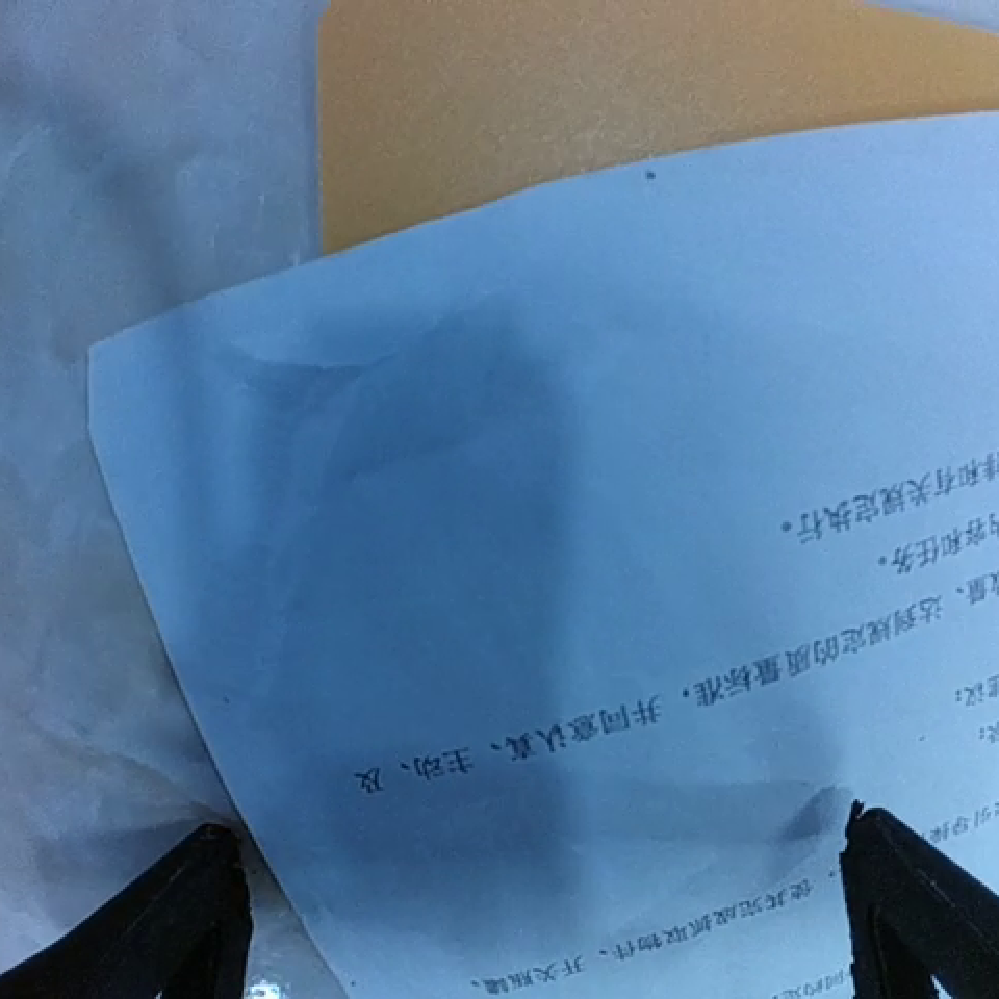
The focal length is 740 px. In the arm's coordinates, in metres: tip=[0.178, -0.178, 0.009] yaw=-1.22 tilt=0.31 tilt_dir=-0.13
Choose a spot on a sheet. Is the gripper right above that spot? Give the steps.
Sheet: pixel (656, 521)
Going straight down, the gripper lands at: (539, 841)
Offset right in the picture ≈ 0.016 m
Offset up in the picture ≈ 0.046 m
Picture right, in the arm's axes = (cos(yaw), sin(yaw)) = (cos(-1.22), sin(-1.22)) = (0.344, -0.939)
Picture up, in the arm's axes = (-sin(yaw), cos(yaw)) = (0.939, 0.344)
Move = offset right * picture right + offset up * picture up = 0.016 * (0.344, -0.939) + 0.046 * (0.939, 0.344) = (0.049, 0.001) m
New position = tip + move = (0.178, -0.178) + (0.049, 0.001) = (0.227, -0.177) m
Distance to move = sqrt(0.049^2 + 0.001^2) = 0.049 m
Lined up (within 0.02 m)? 0.049 >= 0.02, so no
